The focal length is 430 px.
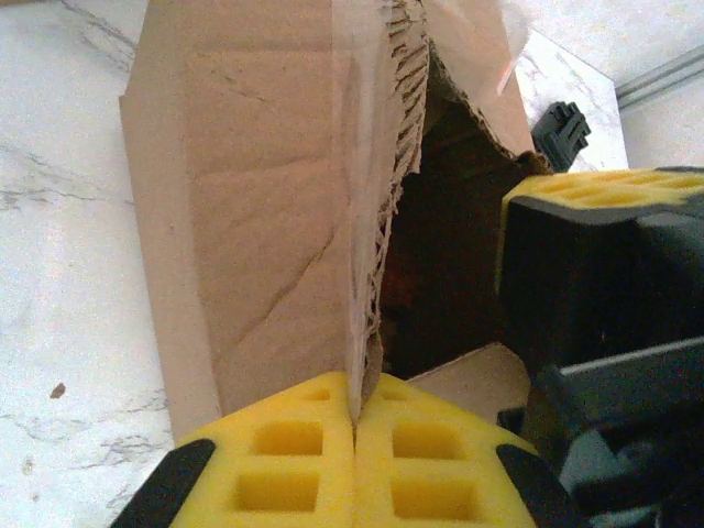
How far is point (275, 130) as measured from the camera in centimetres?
12.2

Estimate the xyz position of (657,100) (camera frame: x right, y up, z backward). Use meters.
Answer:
(0.513, 0.270, -0.713)

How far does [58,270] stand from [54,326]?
1.21 inches

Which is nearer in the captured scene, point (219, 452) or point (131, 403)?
point (219, 452)

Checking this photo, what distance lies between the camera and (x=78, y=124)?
255 mm

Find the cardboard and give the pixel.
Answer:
(254, 197)

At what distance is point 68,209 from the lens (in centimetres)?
24.4

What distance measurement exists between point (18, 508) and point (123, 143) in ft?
0.668

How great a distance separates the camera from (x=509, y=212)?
0.116m

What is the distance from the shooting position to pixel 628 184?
115mm

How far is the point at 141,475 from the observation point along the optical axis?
0.781 ft

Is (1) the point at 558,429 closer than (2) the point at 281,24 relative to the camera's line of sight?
Yes

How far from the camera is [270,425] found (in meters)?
0.071

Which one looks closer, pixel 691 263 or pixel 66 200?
pixel 691 263

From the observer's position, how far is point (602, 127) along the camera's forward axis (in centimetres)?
66.1

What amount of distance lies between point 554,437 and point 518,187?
8.8cm

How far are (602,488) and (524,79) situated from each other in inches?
23.22

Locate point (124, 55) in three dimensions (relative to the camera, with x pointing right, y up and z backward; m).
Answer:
(-0.147, 0.135, -0.278)
